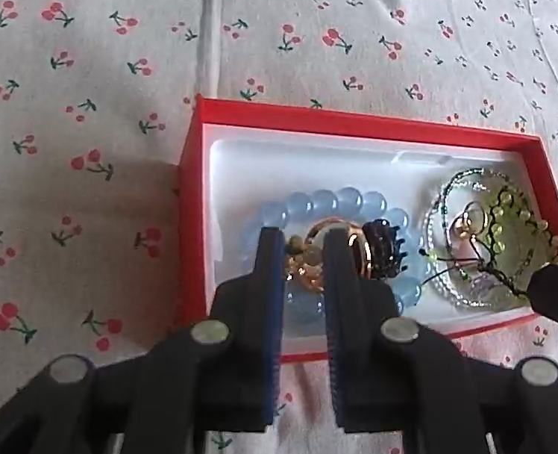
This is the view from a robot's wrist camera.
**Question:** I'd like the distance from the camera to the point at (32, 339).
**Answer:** 15.5 centimetres

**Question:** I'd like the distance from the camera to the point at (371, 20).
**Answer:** 25.9 centimetres

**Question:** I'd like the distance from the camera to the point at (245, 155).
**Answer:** 17.4 centimetres

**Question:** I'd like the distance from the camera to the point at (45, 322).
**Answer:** 15.9 centimetres

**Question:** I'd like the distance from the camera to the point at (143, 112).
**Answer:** 20.1 centimetres

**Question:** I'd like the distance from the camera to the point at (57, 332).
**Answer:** 16.0 centimetres

